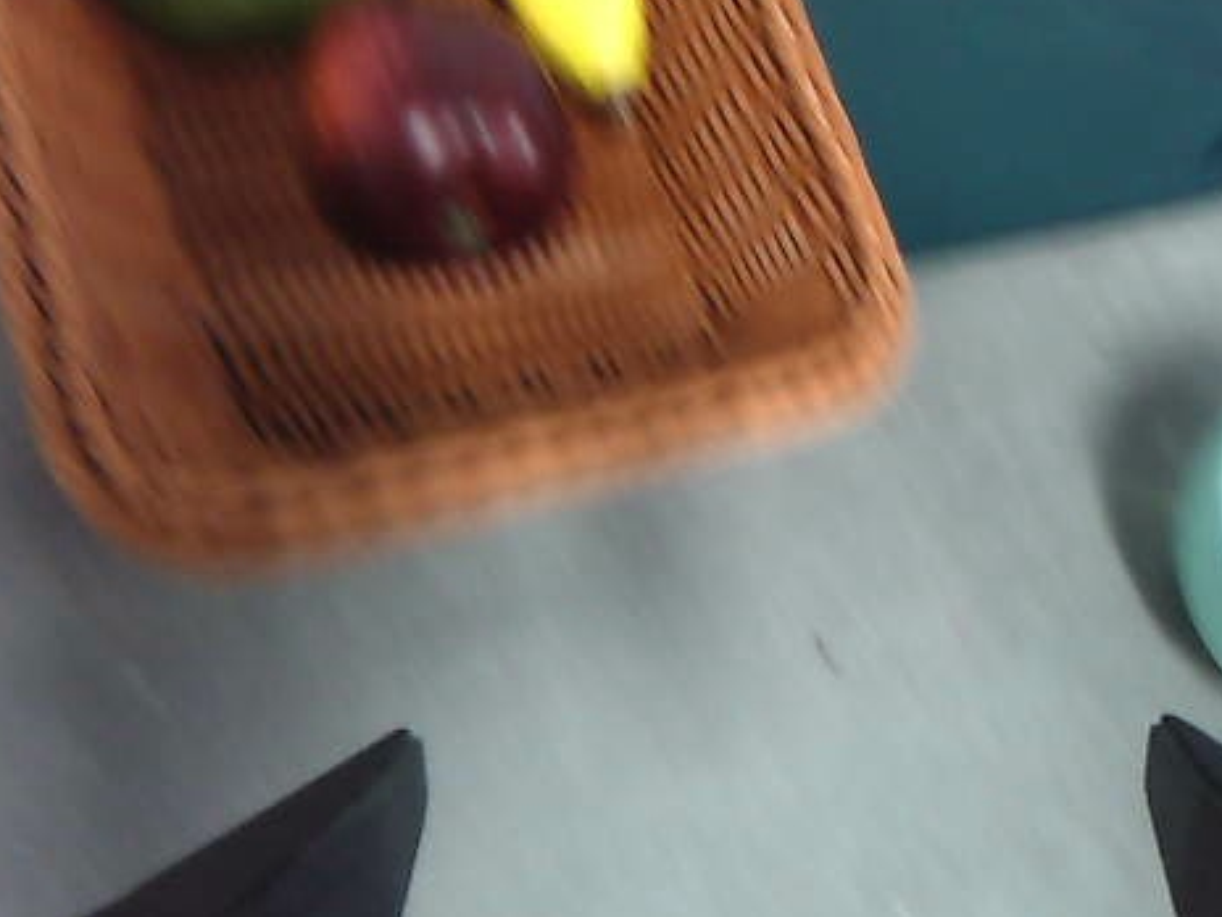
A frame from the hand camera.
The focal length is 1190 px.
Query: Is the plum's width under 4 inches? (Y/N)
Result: Y.
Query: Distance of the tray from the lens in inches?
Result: 16.9
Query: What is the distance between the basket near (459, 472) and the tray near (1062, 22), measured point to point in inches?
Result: 11.4
